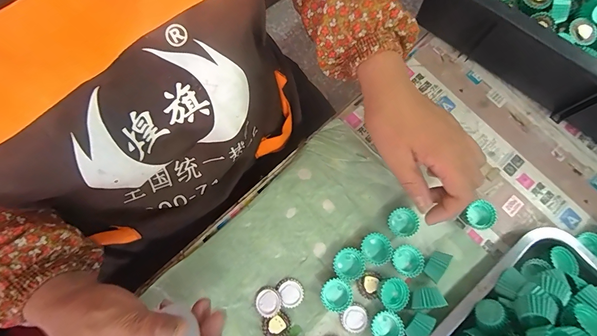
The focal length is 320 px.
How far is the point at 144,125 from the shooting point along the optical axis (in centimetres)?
26.7

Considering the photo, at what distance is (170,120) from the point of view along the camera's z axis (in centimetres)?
27.5

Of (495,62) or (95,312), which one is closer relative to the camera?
(95,312)

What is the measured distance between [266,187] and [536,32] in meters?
0.310

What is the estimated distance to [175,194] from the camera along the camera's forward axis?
0.333m

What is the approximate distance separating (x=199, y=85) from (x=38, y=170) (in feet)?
0.418

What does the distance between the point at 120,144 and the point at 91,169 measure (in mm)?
28

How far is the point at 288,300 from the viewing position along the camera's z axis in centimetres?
32.7

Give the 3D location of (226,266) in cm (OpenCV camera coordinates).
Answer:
(-7.6, 10.5, 34.0)

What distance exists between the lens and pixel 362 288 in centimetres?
33.4

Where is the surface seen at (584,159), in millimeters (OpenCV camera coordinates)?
(343, -11, 381)

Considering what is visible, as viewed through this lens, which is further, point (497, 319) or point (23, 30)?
point (497, 319)

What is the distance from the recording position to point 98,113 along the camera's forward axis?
0.229m

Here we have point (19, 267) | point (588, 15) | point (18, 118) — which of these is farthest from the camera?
point (588, 15)

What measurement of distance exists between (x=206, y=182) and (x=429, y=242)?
253 mm

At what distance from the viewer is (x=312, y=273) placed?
340 millimetres

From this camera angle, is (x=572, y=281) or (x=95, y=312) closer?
(x=95, y=312)

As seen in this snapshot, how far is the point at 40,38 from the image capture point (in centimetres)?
18.0

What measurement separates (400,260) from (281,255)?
12.9cm

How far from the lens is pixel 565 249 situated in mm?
337

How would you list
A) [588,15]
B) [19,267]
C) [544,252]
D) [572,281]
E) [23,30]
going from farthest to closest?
[588,15]
[544,252]
[572,281]
[19,267]
[23,30]

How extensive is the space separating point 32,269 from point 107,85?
6.83 inches

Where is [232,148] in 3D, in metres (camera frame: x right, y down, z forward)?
(-0.065, -0.019, 0.318)
